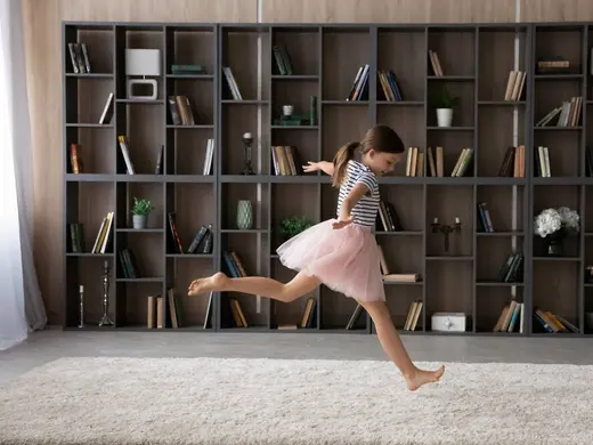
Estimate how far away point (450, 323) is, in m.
7.10
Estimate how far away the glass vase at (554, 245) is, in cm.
702.0
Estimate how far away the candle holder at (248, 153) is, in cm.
719.5
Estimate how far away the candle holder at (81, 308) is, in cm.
721.1
